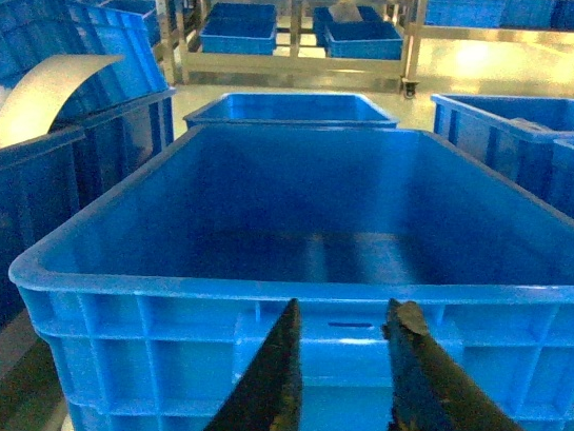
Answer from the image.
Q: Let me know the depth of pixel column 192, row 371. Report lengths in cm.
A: approximately 20.9 cm
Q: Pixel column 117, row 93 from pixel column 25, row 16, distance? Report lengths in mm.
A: approximately 166 mm
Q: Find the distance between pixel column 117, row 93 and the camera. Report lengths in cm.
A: approximately 70.8 cm
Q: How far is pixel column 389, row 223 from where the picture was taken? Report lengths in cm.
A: approximately 60.7 cm
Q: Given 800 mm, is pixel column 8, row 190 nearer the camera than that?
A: yes
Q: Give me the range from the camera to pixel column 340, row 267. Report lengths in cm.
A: approximately 53.9 cm
